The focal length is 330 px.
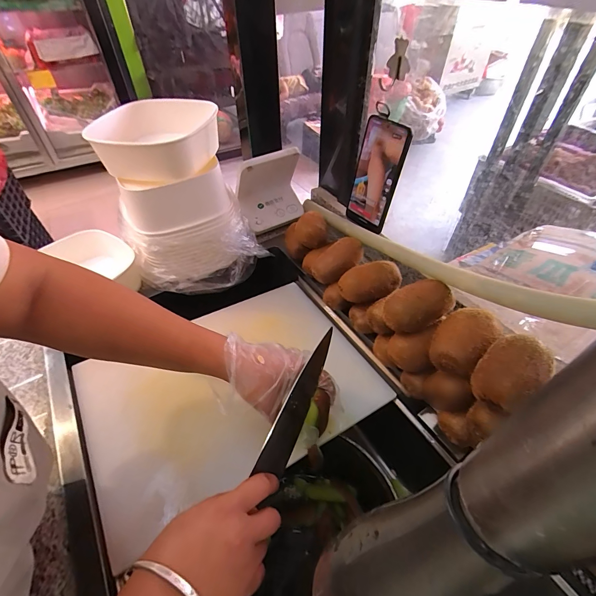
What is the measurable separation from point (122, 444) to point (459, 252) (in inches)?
19.45

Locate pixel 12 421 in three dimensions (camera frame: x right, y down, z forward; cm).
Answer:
(-20.6, 8.9, 24.2)

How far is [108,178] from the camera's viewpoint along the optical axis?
2159 millimetres

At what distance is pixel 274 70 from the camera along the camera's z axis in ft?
2.220

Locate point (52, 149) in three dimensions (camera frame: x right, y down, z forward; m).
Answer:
(-1.548, -0.936, 2.109)

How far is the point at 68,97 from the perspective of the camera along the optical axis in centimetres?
221.7

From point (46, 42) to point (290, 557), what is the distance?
108.86 inches

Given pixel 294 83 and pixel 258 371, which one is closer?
pixel 258 371

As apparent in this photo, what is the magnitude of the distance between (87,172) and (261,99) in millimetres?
1892

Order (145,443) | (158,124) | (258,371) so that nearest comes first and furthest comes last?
(258,371), (145,443), (158,124)

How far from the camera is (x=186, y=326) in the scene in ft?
1.134

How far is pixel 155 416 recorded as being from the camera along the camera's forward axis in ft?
1.390

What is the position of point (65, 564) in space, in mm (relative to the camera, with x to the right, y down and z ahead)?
(-211, 241, 304)

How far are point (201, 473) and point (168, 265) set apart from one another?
0.300 metres

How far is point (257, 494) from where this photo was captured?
28.2 centimetres

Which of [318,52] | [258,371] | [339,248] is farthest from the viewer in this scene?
[318,52]

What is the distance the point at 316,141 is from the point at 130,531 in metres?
2.605

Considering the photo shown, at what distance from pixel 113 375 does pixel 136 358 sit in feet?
0.446

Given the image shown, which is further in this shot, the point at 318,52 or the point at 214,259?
the point at 318,52

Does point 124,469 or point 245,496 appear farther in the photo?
point 124,469

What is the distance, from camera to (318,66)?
7.923ft

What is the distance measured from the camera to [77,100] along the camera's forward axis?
87.66 inches

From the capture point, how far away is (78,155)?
6.915ft
